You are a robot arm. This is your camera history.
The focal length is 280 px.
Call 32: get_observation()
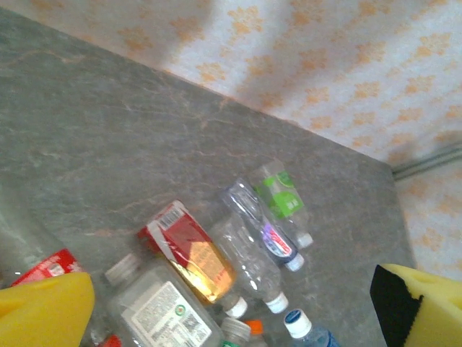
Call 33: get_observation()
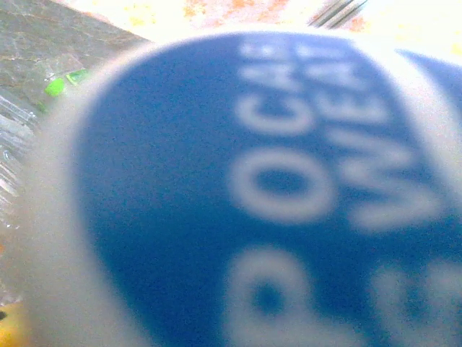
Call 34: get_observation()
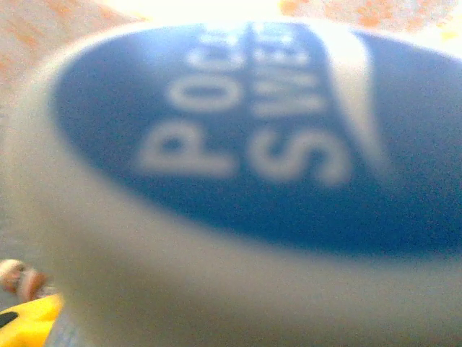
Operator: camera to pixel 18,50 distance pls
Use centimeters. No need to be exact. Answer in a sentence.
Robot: The camera sees pixel 18,50 at a depth of 51 cm.
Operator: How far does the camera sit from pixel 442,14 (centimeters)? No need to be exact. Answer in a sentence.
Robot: The camera sees pixel 442,14 at a depth of 45 cm.
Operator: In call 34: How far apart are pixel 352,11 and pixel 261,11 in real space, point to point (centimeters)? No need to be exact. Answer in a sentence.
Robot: A string stretched from pixel 352,11 to pixel 261,11 would measure 15 cm.
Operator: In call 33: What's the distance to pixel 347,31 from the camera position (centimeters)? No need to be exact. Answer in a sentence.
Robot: The depth of pixel 347,31 is 61 cm.
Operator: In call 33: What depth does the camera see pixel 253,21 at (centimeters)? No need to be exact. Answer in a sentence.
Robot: The z-distance from the camera to pixel 253,21 is 57 cm.
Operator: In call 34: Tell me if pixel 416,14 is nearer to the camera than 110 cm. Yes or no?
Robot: Yes.
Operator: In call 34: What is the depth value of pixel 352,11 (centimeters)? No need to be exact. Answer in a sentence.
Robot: From where the picture was taken, pixel 352,11 is about 45 cm away.
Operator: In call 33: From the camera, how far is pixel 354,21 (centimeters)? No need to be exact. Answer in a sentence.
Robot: Pixel 354,21 has a depth from the camera of 60 cm.
